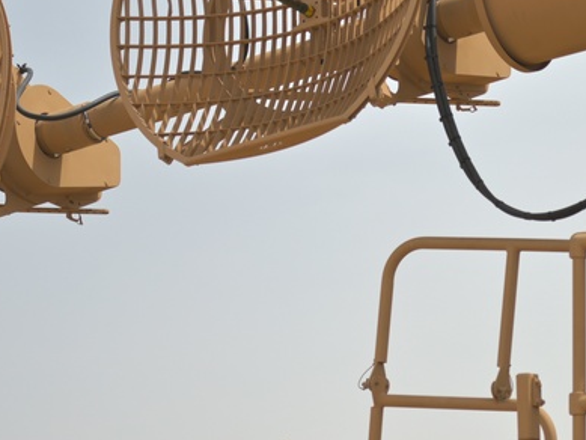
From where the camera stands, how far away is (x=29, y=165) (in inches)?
455

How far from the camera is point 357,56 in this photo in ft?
32.2

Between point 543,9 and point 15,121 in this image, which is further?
point 15,121

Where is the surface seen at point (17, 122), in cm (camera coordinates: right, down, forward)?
(-141, -50, 1149)

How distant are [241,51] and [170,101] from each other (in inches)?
15.9

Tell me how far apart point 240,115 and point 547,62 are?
1420 millimetres

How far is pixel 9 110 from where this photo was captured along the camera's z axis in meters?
11.2

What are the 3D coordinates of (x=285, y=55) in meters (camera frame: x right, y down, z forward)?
(-0.03, -0.75, 10.15)

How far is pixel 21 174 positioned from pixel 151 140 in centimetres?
152

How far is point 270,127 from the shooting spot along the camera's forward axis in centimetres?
1000

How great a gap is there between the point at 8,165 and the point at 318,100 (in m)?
2.31

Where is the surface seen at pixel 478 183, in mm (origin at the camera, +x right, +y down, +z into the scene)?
(795, -159, 9484)

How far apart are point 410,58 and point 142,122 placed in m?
1.29

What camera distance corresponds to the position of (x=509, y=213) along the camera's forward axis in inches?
366

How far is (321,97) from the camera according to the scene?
9.89 metres

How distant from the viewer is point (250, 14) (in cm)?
1029

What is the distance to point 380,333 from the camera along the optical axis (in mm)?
10016

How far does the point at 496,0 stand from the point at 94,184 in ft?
10.1

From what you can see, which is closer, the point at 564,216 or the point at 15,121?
the point at 564,216

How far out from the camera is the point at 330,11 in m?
10.0
